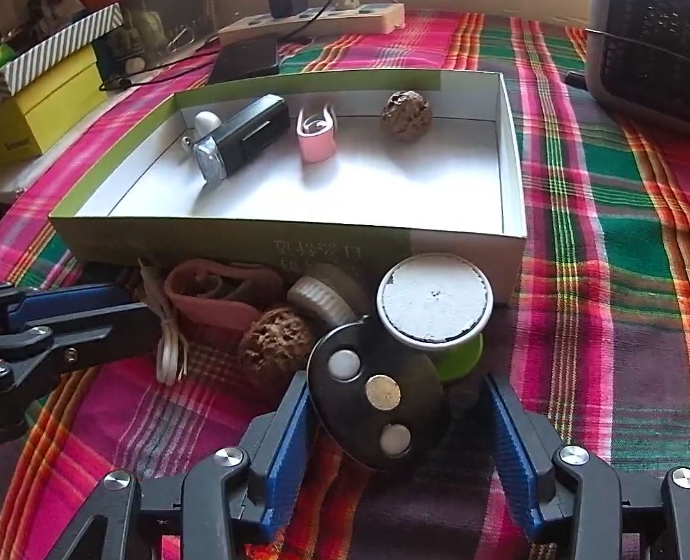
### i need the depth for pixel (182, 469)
11.8 cm

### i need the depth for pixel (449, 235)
11.7 cm

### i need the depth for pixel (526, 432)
8.0 cm

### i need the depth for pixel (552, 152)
19.8 cm

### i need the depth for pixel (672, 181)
16.9 cm

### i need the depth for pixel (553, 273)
14.4 cm

